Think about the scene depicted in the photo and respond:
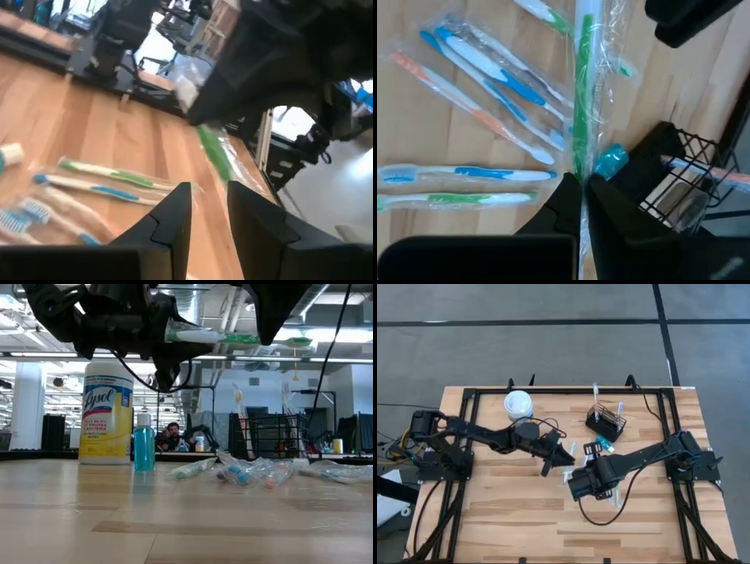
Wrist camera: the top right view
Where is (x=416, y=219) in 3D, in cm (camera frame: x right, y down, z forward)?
(-15.2, 8.2, 25.7)

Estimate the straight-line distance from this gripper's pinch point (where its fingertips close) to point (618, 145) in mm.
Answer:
237

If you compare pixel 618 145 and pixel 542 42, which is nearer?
pixel 542 42

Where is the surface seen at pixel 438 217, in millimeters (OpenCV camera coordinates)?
(-133, 83, 267)

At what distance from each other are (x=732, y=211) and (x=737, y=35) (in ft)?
8.929

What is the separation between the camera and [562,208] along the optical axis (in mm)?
73

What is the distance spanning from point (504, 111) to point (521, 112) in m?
0.018

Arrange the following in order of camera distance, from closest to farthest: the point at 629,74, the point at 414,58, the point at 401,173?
the point at 414,58, the point at 401,173, the point at 629,74

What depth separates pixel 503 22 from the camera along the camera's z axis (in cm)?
23.0

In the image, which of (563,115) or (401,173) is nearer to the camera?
(401,173)

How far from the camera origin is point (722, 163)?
1.503ft

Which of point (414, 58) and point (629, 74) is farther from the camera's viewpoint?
point (629, 74)

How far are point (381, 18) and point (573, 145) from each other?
19.6 centimetres

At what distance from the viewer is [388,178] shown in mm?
231

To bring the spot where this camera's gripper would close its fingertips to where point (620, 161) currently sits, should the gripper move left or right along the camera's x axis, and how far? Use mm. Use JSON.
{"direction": "right", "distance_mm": 68}

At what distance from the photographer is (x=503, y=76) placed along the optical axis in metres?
0.234

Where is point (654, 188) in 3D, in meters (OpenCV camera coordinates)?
(0.140, 0.073, 0.391)

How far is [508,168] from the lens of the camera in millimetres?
285

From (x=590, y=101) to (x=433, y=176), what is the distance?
21.4cm

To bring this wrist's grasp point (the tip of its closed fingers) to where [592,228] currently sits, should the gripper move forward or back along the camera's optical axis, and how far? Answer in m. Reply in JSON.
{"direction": "back", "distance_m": 0.024}

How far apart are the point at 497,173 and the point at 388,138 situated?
106 mm

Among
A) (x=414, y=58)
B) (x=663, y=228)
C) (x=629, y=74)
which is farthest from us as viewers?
(x=629, y=74)

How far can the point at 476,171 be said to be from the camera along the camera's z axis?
0.264 m

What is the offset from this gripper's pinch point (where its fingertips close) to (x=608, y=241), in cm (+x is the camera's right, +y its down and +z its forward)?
(0.4, 0.8, -4.1)

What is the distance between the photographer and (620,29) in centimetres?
28.8

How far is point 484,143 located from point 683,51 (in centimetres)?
28.5

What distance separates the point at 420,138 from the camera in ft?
0.761
